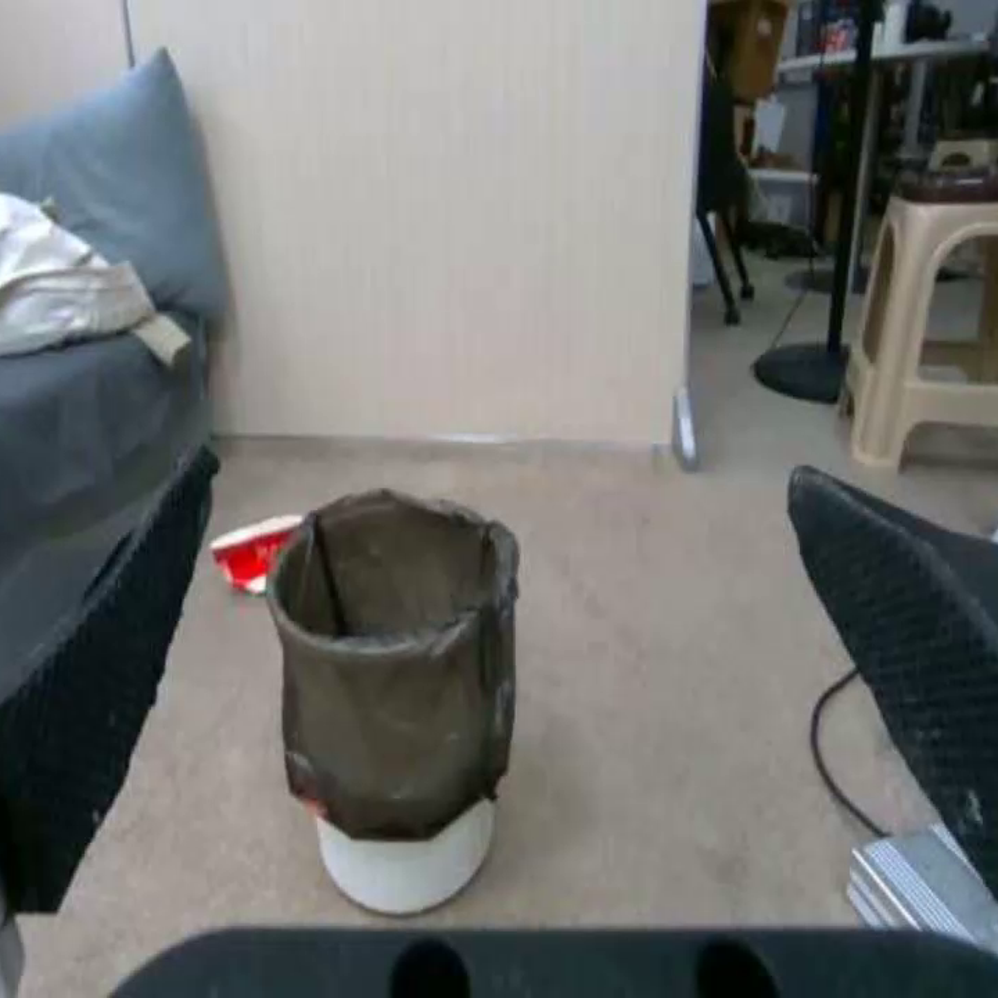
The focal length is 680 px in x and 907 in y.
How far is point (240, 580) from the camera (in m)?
1.179
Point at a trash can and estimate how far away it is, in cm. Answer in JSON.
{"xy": [394, 696], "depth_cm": 58.3}
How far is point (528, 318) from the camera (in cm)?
161.2
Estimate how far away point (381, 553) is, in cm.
79.8
